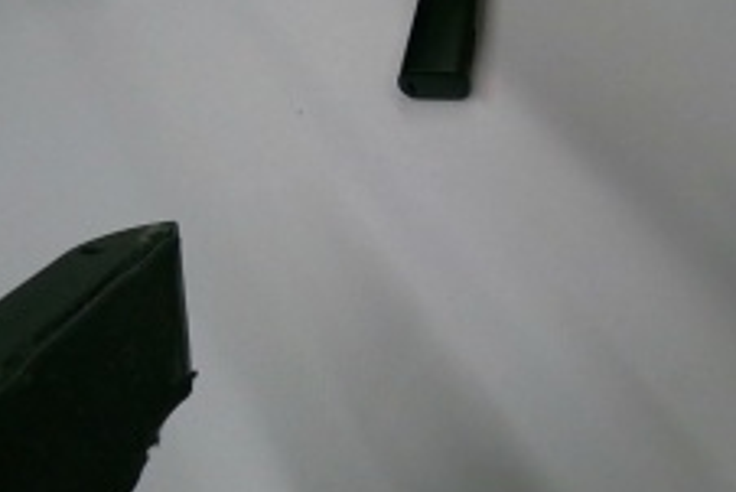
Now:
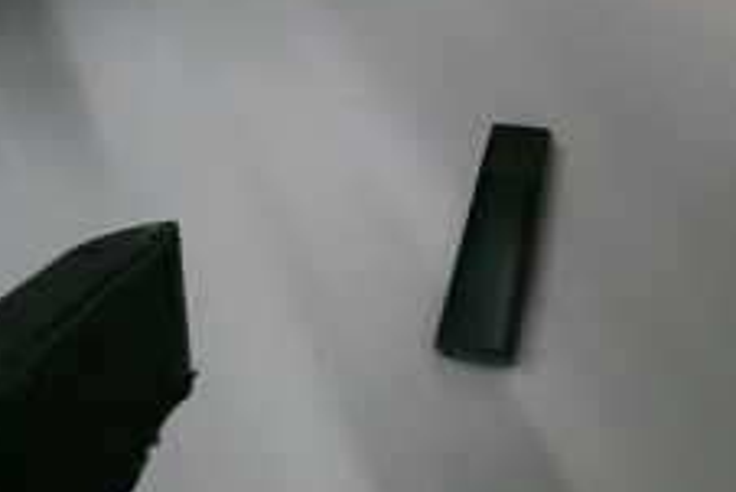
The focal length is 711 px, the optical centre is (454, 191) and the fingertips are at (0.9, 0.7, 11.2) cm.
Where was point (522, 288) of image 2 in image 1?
[472, 33]
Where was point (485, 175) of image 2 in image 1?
out of view
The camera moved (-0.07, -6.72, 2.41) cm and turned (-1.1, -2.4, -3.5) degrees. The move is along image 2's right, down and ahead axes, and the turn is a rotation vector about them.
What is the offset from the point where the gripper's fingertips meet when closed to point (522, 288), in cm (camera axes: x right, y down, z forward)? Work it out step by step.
In image 1: (472, 33)
Lens distortion: small
With the camera's turn undone = (472, 33) rotated by (1.1, 2.4, 3.5) degrees = (512, 21)
Disparity in y = 21 - 288 = -267 px
Pixels from centre = 21 - 191 = -170 px
Depth = (focal length * move down - pixels from centre * move ahead) / disparity = (711 * (-6.72) - (-170) * 2.41) / (-267) = (-4777.92 - (-409.7)) / (-267) = -4368.22 / (-267) = 16.4 cm
Right of the camera = (x - centre x) * depth / focal length = (522 - 454) * 16.4 / 711 = 1.6 cm
Down from the camera = (y - centre y) * depth / focal length = (288 - 191) * 16.4 / 711 = 2.2 cm
From the fingertips = (right, down, depth) - fingertips = (1.6, 2.2, 16.4) - (0.9, 0.7, 11.2) = (0.7, 1.5, 5.2) cm
Between the fingers? no
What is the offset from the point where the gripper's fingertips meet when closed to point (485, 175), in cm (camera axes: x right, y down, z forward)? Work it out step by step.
In image 1: out of view, so can't triangulate
Depth ≈ 17.8 cm
Right of the camera = (x - centre x) * depth / focal length = (485 - 454) * 17.8 / 711 = 0.8 cm
Down from the camera = (y - centre y) * depth / focal length = (175 - 191) * 17.8 / 711 = -0.4 cm
From the fingertips = (right, down, depth) - fingertips = (0.8, -0.4, 17.8) - (0.9, 0.7, 11.2) = (-0.1, -1.1, 6.6) cm
Between the fingers? no
